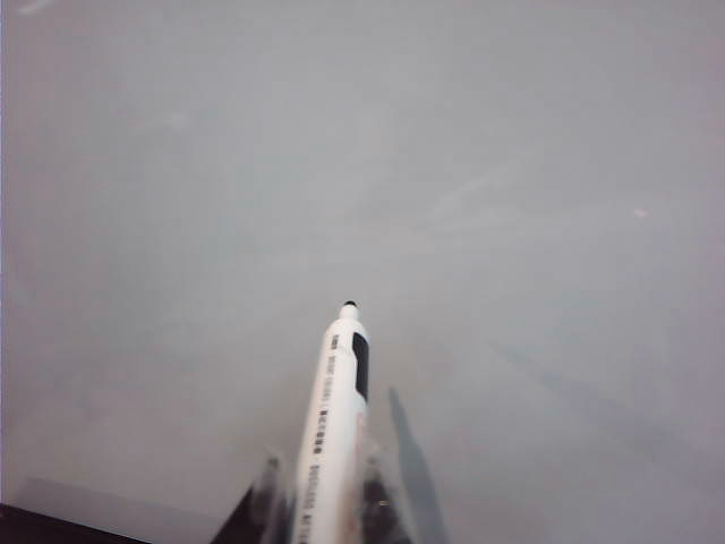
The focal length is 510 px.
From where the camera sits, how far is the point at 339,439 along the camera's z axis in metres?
0.113
